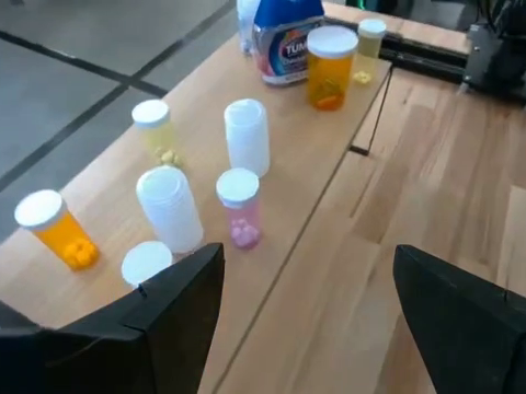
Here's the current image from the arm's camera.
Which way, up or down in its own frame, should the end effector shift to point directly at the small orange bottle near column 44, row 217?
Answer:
down
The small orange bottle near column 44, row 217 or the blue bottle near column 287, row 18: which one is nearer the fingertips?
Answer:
small orange bottle
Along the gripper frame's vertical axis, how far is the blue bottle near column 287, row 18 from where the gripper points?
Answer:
4.0 inches up
